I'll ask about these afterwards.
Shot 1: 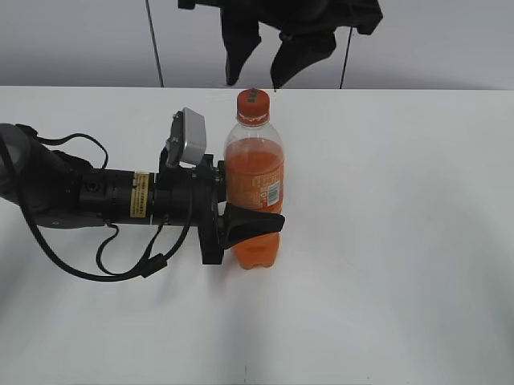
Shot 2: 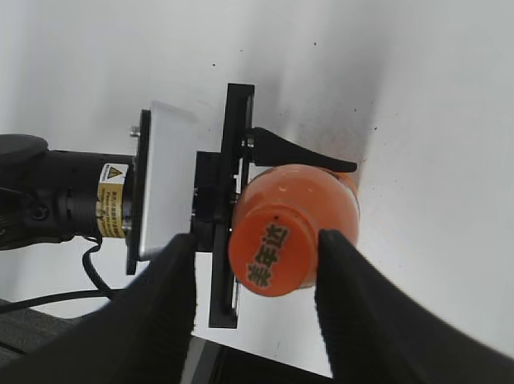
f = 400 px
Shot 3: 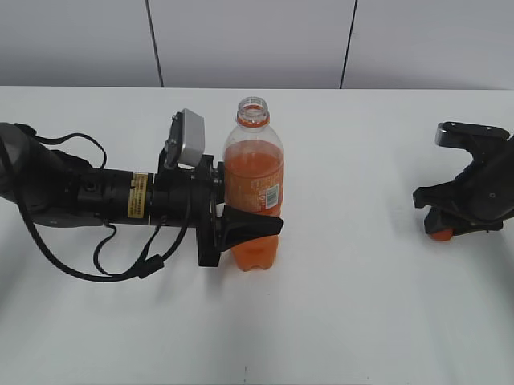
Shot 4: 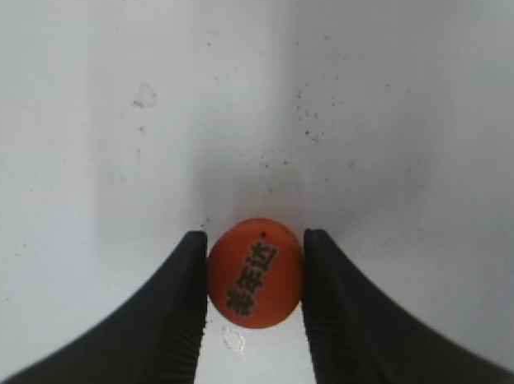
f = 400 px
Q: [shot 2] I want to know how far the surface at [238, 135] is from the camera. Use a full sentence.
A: The range from the camera to the surface at [238, 135] is 10.1in.
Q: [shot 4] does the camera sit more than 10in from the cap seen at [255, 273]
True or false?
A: false
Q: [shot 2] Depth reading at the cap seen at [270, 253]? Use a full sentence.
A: The picture puts the cap seen at [270, 253] at a depth of 5.3in.
